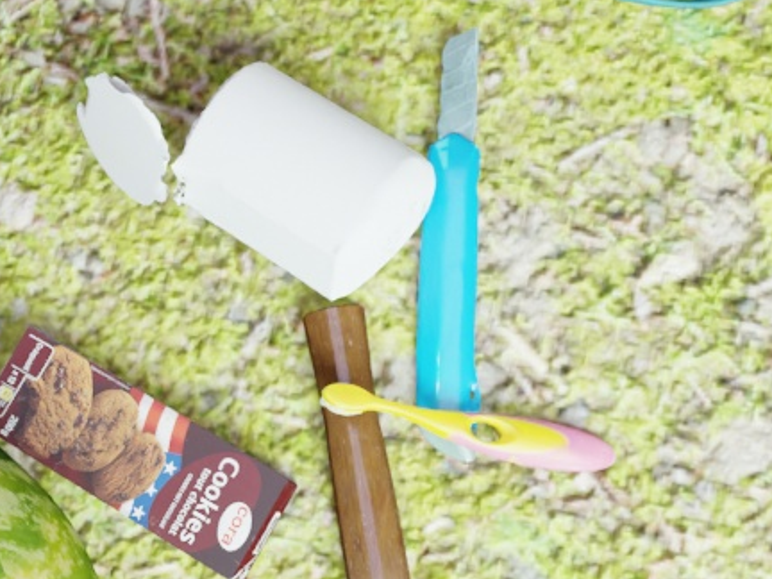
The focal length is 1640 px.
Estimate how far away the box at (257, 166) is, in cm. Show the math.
Opposite edges: (88, 78), (409, 241)
Real span ≈ 16.6 cm
Apparent span = √((409 - 88)² + (241 - 78)²) = 360 px
Distance = focal length · real span / apparent span = 1640 · 16.6 / 360 = 75.6 cm
